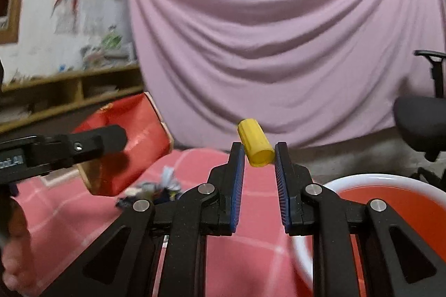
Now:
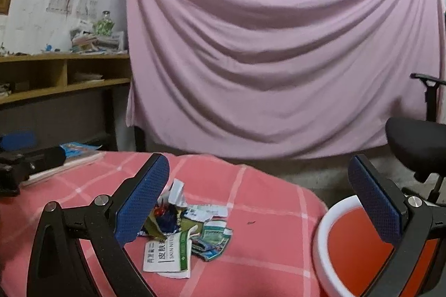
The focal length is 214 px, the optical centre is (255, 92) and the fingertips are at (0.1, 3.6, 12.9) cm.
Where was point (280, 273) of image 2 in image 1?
[255, 248]
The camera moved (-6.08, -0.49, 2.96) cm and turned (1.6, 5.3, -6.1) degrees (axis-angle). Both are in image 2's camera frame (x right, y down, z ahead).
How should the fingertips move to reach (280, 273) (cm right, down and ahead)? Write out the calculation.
In image 1: (255, 248)
Lens distortion: too large to triangulate
Depth by eye ≈ 15.1 cm
Right of the camera ≈ 2.4 cm
Down from the camera ≈ 17.6 cm
Offset = (right, down, depth) − fingertips = (2.4, 17.6, 15.1) − (0.1, 3.6, 12.9) = (2.3, 14.0, 2.2) cm
If I closed now, would that point be between the fingertips? no
